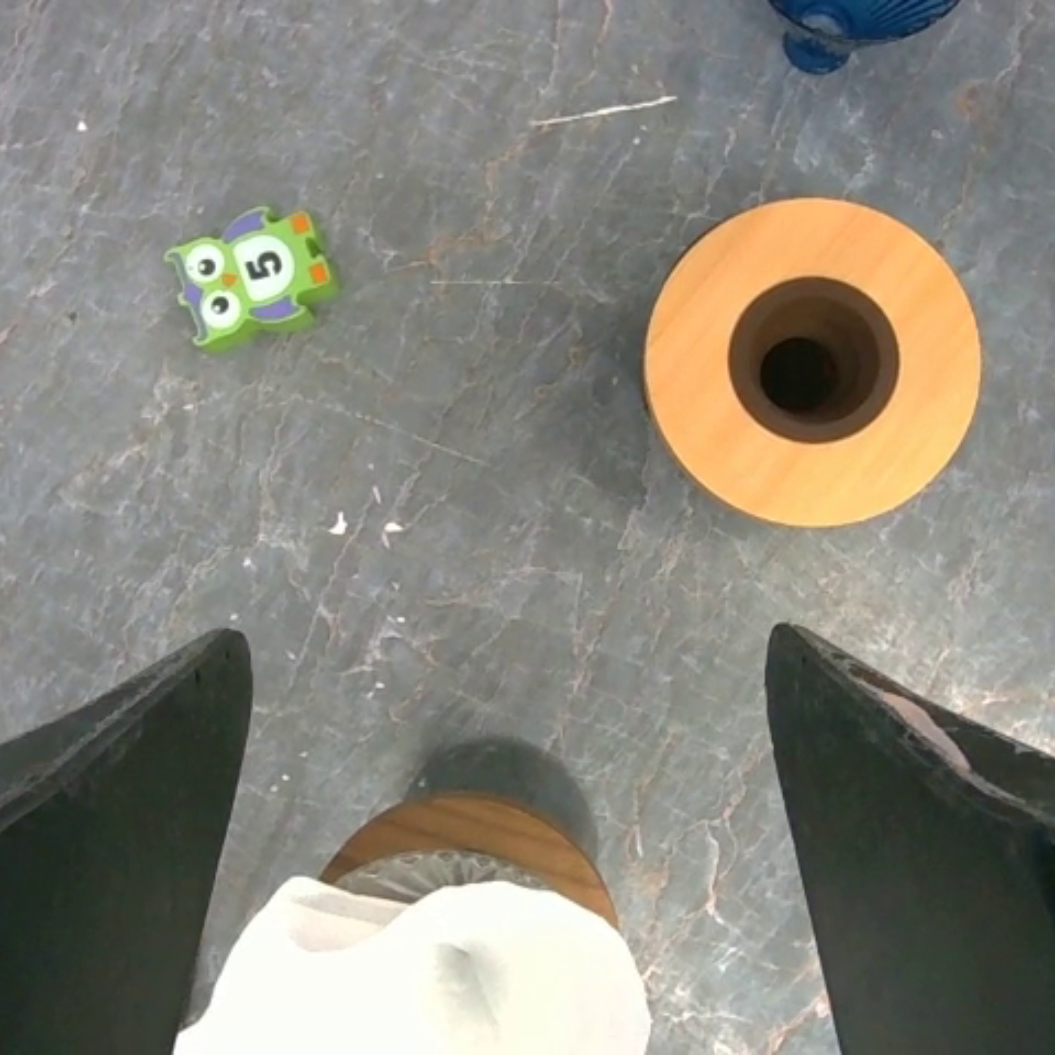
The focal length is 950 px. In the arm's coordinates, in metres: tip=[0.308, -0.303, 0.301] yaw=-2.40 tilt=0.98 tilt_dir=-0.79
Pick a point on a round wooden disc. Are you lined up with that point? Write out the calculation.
Round wooden disc: pixel (814, 473)
Going straight down, the gripper lands at: (545, 633)
Offset right in the picture ~ 0.098 m
Offset up in the picture ~ 0.057 m
Picture right, in the arm's axes = (cos(yaw), sin(yaw)) = (cos(-2.40), sin(-2.40)) = (-0.737, -0.675)
Picture up, in the arm's axes = (-sin(yaw), cos(yaw)) = (0.675, -0.737)
Move = offset right * picture right + offset up * picture up = 0.098 * (-0.737, -0.675) + 0.057 * (0.675, -0.737) = (-0.034, -0.108) m
Target = tip + move = (0.308, -0.303) + (-0.034, -0.108) = (0.274, -0.411) m
Length of the move = sqrt((-0.034)**2 + (-0.108)**2) = 0.113 m
Lined up (within 0.02 m)? 0.113 >= 0.02, so no
